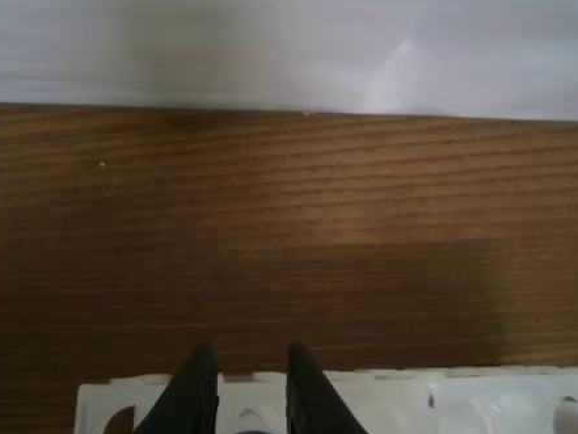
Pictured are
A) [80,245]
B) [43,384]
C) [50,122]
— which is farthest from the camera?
[50,122]

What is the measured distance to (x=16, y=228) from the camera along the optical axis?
7.97 inches

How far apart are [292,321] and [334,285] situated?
29 millimetres

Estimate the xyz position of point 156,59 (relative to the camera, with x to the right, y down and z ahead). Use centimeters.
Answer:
(-6.7, -8.0, 20.8)

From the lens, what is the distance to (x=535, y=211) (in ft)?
0.830

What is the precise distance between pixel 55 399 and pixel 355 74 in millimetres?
214

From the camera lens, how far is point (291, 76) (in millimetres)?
225

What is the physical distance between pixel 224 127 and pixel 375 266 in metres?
0.112

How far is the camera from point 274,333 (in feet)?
0.673

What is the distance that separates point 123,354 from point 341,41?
181 mm

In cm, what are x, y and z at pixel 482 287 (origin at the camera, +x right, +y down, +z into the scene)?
(10.1, 3.7, 23.2)

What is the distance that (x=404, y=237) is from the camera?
234 mm

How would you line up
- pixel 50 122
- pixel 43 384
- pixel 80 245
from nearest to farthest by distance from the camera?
1. pixel 43 384
2. pixel 80 245
3. pixel 50 122

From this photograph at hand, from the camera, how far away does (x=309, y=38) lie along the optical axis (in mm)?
203

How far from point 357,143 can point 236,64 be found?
0.082 meters

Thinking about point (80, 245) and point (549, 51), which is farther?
point (549, 51)

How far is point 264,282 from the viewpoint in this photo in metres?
0.213

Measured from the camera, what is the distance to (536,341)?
226 millimetres

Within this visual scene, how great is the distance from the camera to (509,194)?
0.254 m

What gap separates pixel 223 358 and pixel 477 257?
144mm

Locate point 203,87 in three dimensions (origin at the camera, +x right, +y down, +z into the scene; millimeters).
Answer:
(-47, -71, 230)

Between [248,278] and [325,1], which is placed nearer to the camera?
[325,1]

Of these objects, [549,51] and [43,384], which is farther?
[549,51]
